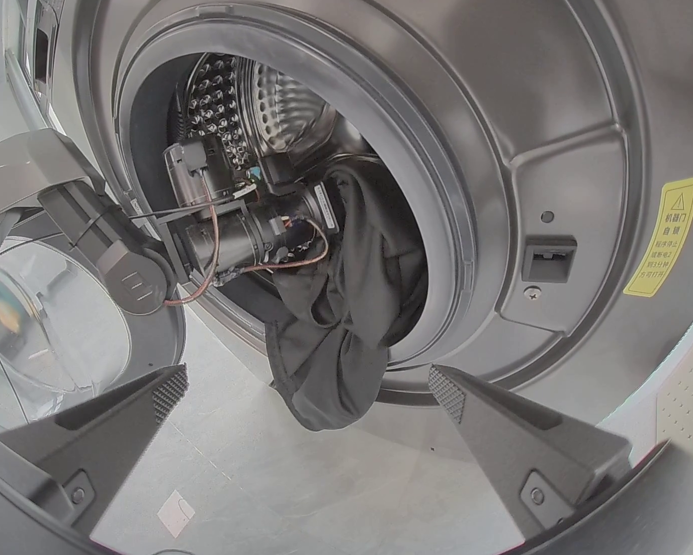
Of the two, the spot at pixel (413, 41) and the spot at pixel (114, 148), the one nearest the camera is the spot at pixel (413, 41).
Comparing the spot at pixel (159, 141) with the spot at pixel (376, 413), the nearer to the camera is the spot at pixel (159, 141).
The spot at pixel (264, 229) has a depth from the camera of 0.195 meters.
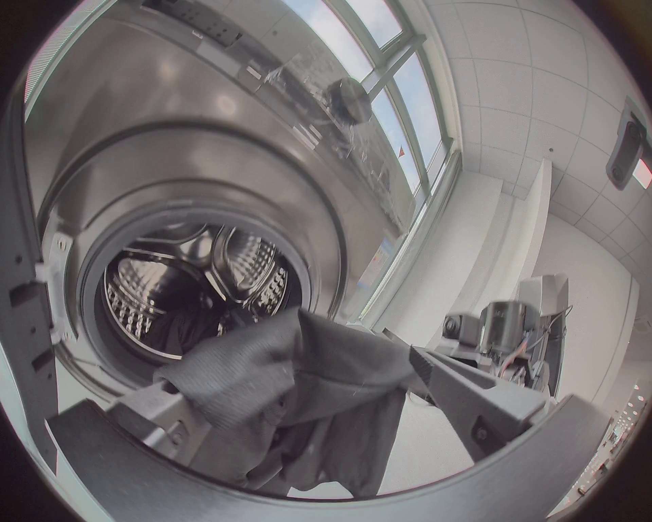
Of the two, the spot at pixel (445, 205) and the spot at pixel (262, 294), the one nearest the camera is the spot at pixel (262, 294).
Comparing the spot at pixel (320, 284) with the spot at pixel (445, 208), the nearer to the camera is the spot at pixel (320, 284).
The spot at pixel (384, 218) has a depth from the camera of 0.310 meters.
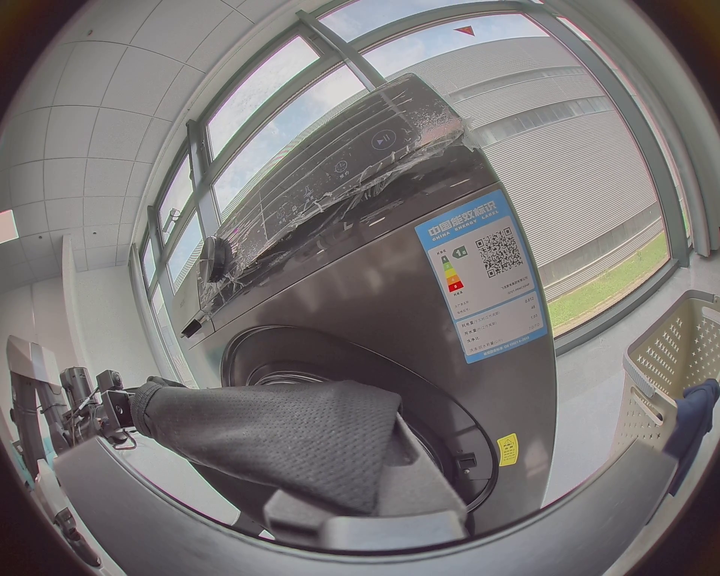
Of the two, the spot at pixel (485, 192) and the spot at pixel (217, 257), the one nearest the camera is the spot at pixel (485, 192).
Comparing the spot at pixel (396, 117) with the spot at pixel (289, 295), the nearer to the camera is the spot at pixel (396, 117).
The spot at pixel (215, 272) has a depth from the camera of 0.204 meters.
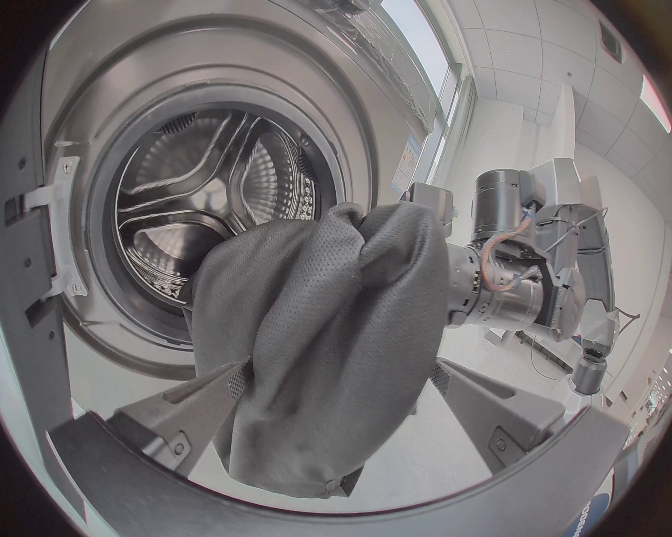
Of the two, the spot at pixel (420, 127) and the spot at pixel (433, 163), the one nearest the camera is the spot at pixel (420, 127).
Comparing the spot at pixel (337, 121) with the spot at pixel (259, 123), the nearer to the camera is the spot at pixel (337, 121).
The spot at pixel (269, 112) has a depth from the camera of 0.141 meters.
